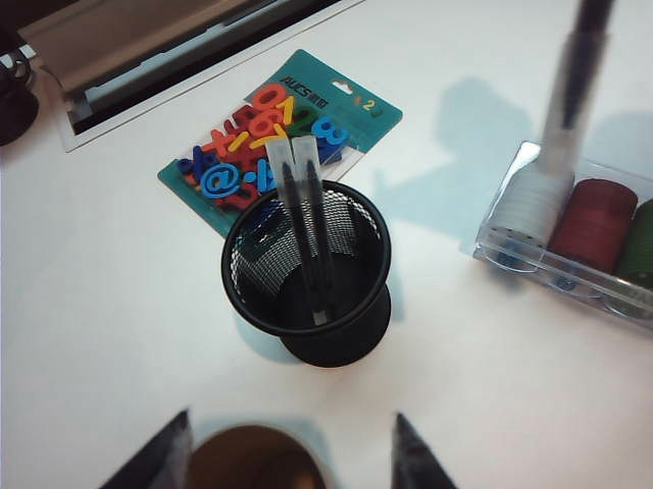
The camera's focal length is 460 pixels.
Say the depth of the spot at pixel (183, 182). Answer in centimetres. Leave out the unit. 39.3
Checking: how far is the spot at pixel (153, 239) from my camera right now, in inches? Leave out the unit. 14.8
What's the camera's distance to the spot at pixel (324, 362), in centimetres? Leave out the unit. 30.4
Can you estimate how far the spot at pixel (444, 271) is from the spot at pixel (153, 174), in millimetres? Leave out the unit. 261
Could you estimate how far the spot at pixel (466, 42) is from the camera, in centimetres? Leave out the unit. 41.5
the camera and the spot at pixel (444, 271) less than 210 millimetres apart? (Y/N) N
